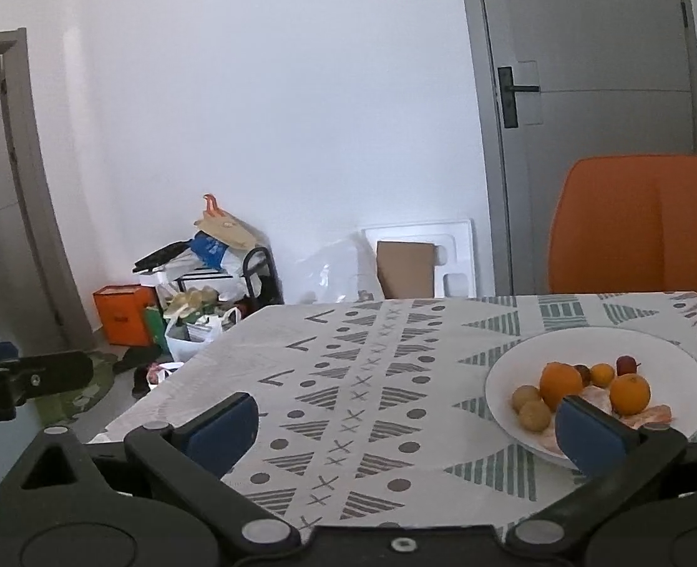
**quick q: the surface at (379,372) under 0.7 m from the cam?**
yep

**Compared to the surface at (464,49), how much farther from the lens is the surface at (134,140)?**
0.68 m

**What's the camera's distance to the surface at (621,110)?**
1.46 m

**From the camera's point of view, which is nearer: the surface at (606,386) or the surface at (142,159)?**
the surface at (606,386)

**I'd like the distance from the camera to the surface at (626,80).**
1.41 m

